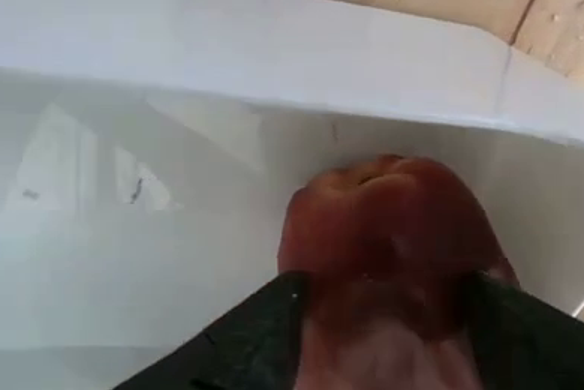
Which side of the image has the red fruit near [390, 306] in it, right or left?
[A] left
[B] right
B
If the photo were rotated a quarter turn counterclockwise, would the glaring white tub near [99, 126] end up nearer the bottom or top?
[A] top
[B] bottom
B
